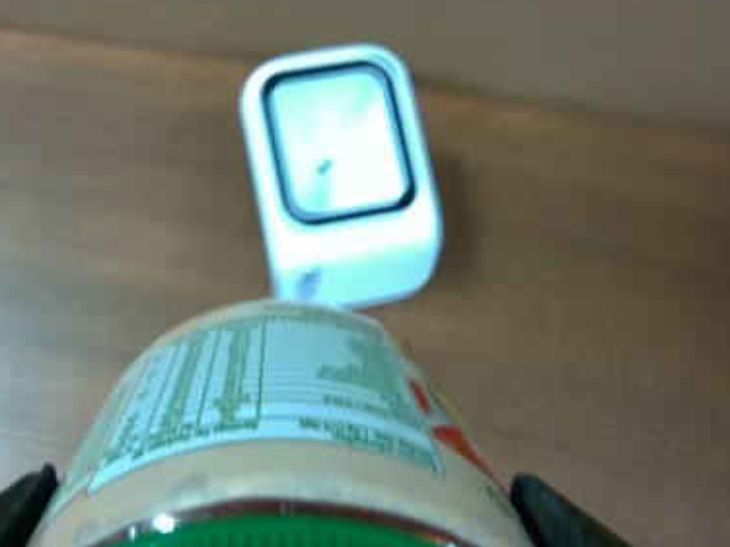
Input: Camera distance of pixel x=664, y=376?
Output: It's about 37.7 centimeters away.
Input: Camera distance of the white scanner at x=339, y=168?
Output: It's about 32.7 centimeters away.
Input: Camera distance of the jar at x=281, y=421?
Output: It's about 7.3 centimeters away.
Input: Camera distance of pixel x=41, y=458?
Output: It's about 31.2 centimeters away.
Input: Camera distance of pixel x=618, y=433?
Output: It's about 36.0 centimeters away.
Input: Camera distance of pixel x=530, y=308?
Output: It's about 38.5 centimeters away.
